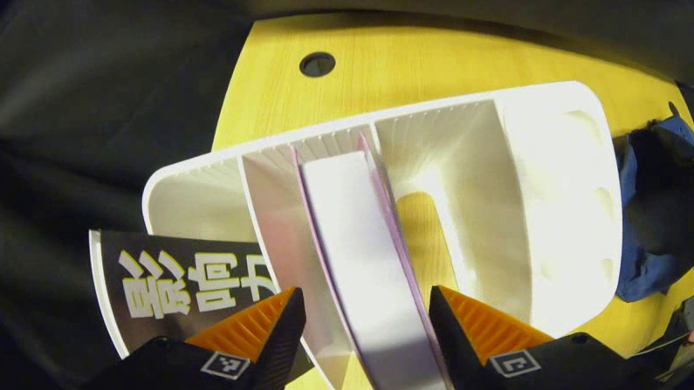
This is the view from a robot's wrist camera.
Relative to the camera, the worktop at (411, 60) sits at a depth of 371 mm.
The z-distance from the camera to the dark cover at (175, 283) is 137 mm.
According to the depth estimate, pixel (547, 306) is 153 mm from the camera.
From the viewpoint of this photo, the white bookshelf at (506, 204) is 178 mm away.
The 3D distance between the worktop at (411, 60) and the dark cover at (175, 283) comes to 424 mm.
